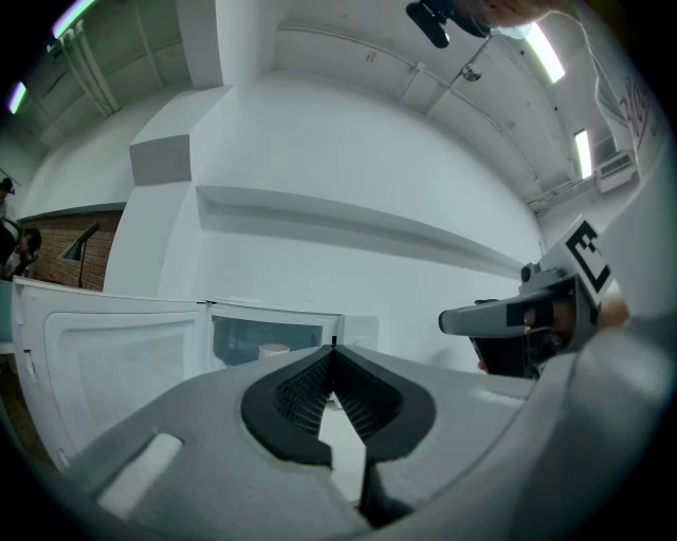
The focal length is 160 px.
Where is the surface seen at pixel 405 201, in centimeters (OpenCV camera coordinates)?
(37.9, -37.2, 80.6)

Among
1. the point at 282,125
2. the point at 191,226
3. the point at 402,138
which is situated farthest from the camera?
the point at 402,138

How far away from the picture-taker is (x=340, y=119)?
84.1cm

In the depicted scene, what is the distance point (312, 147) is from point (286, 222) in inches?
17.02

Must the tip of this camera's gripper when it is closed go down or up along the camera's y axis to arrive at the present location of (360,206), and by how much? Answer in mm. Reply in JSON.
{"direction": "up", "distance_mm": 342}

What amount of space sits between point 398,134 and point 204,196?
1361mm

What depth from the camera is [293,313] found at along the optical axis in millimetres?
379

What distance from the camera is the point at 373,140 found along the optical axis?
34.33 inches

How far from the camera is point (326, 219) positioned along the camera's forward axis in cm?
83.4

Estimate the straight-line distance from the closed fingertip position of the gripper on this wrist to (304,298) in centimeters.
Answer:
64.4

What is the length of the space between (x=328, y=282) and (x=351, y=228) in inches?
12.86

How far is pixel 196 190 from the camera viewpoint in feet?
1.76

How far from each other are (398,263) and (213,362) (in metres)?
0.94

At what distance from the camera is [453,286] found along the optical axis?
992 mm

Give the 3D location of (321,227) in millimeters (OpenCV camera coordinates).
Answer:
(-85, -213, 817)

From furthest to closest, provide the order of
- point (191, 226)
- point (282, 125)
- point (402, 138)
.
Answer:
point (402, 138) > point (282, 125) > point (191, 226)

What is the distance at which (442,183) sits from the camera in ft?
3.21

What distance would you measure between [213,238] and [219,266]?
0.502ft

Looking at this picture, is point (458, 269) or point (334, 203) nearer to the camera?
point (334, 203)

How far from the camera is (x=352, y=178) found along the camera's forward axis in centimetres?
74.0

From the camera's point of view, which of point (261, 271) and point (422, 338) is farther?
point (422, 338)

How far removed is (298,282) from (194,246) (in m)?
0.54

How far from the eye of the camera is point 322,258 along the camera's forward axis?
2.579ft

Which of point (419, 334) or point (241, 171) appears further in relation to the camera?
point (419, 334)

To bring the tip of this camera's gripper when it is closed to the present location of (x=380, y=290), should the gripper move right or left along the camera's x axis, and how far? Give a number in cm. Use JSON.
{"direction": "right", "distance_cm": 22.2}

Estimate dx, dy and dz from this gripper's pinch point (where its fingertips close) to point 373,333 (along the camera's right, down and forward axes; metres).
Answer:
(0.086, 0.115, 0.278)

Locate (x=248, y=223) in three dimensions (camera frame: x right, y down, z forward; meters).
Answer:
(-0.446, -0.224, 0.722)
